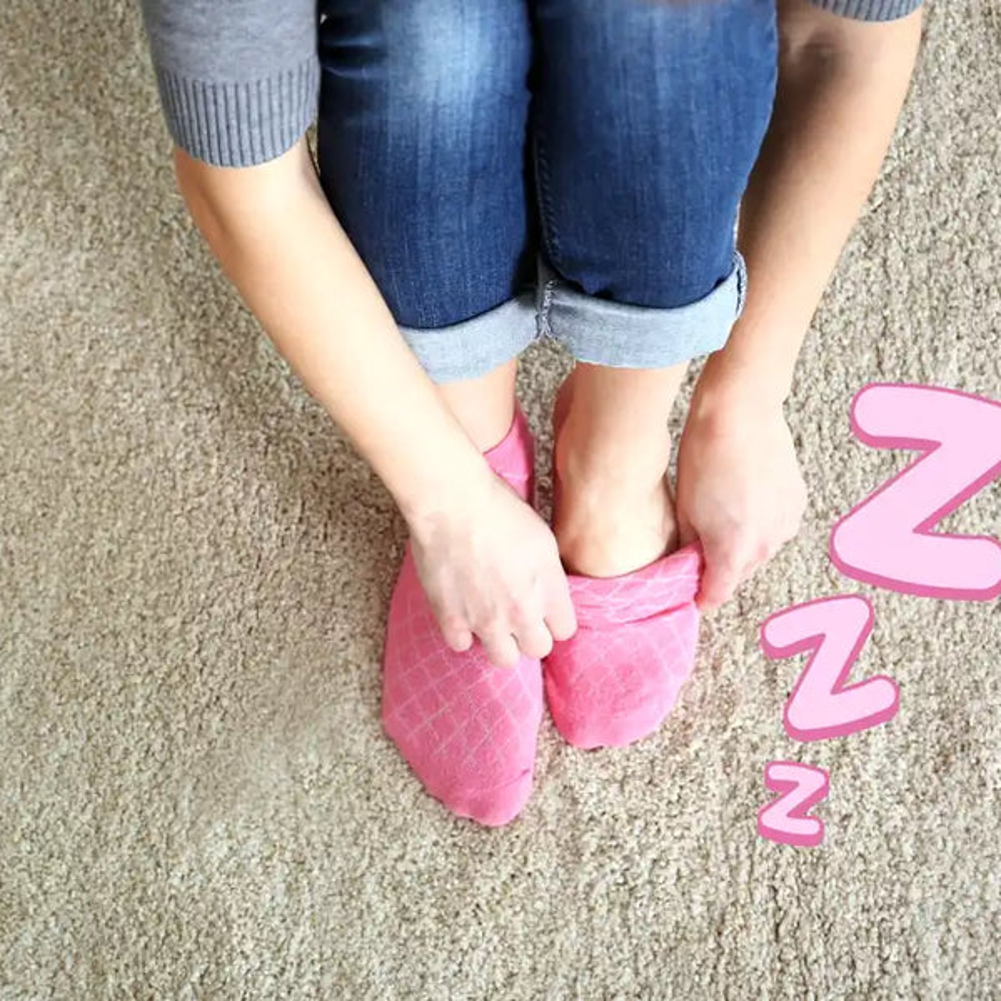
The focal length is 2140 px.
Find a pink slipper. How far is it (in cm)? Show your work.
Location: (462, 688)
Edge pixels: (459, 813), (521, 411)
Apparent size = √((521 - 459)² + (813 - 411)²) = 407 px
True size ≈ 27.4 cm
Depth = focal length · true size / apparent size = 2140 · 27.4 / 407 = 144.1 cm
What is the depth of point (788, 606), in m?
1.509
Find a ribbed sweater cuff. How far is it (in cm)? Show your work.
Location: (239, 114)
Edge pixels: (165, 122), (316, 107)
Apparent size = √((316 - 165)² + (122 - 107)²) = 152 px
True size ≈ 7.7 cm
Depth = focal length · true size / apparent size = 2140 · 7.7 / 152 = 108.4 cm
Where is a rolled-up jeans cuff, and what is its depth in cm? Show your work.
Location: (638, 322)
Edge pixels: (538, 324), (739, 317)
Apparent size = √((739 - 538)² + (324 - 317)²) = 201 px
True size ≈ 11.6 cm
Depth = focal length · true size / apparent size = 2140 · 11.6 / 201 = 123.5 cm
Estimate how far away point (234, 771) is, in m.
1.501
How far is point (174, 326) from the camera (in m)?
1.624
